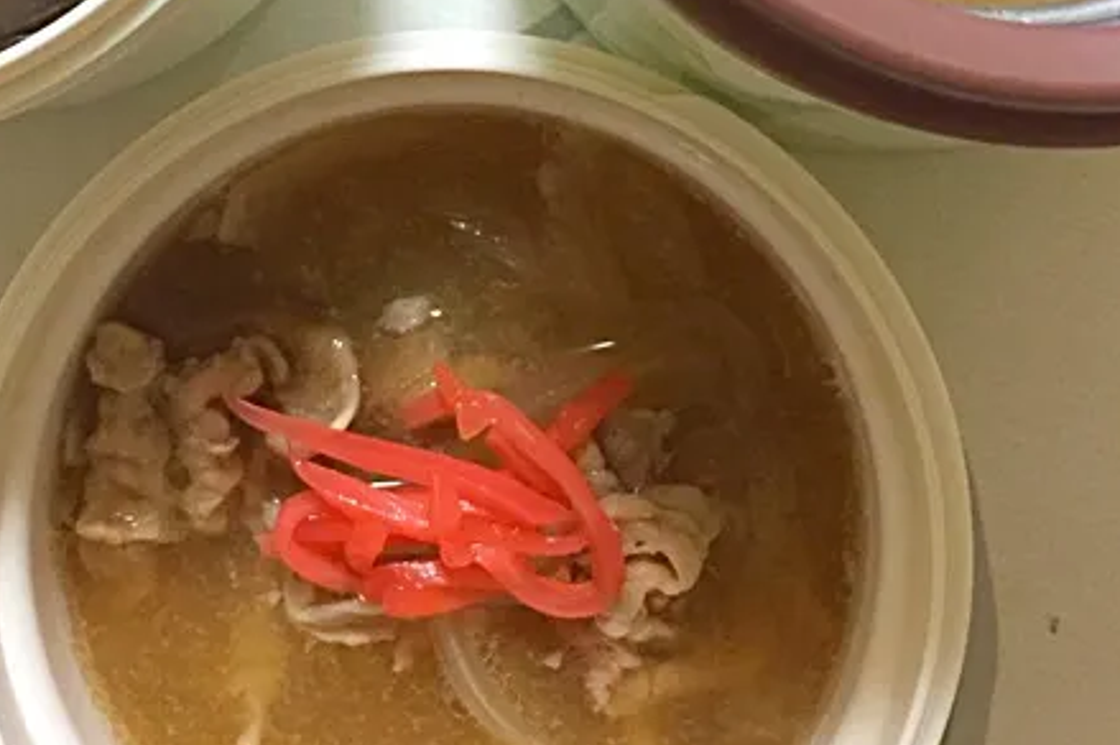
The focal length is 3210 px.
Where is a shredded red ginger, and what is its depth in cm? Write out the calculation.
Location: (452, 506)
Edges: (284, 501), (611, 521)
Apparent size = √((611 - 284)² + (521 - 501)²) = 328 px
True size ≈ 3.4 cm
Distance from the camera = focal length × true size / apparent size = 3210 × 3.4 / 328 = 33.3 cm
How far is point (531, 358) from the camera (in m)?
0.344
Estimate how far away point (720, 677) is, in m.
0.339
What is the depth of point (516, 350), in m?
0.345
